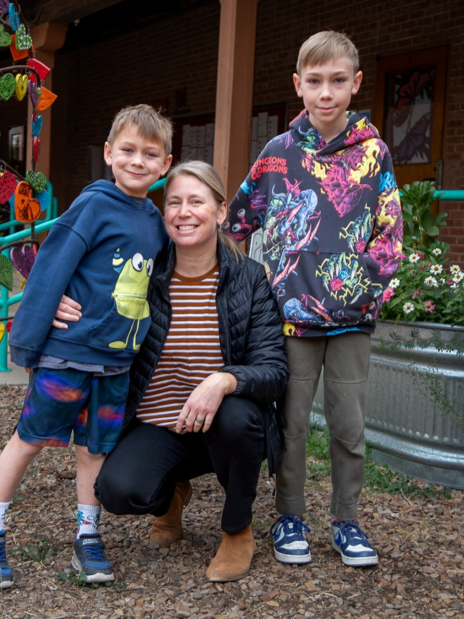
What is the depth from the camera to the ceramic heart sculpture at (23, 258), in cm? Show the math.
Edges: (25, 243), (25, 278)
Real span across the line of sight ≈ 12.7 cm
Span in the image = 278 - 243 = 35 px
Focal length ≈ 770 px
Distance = focal length × real span / span in the image = 770 × 12.7 / 35 = 279.4 cm
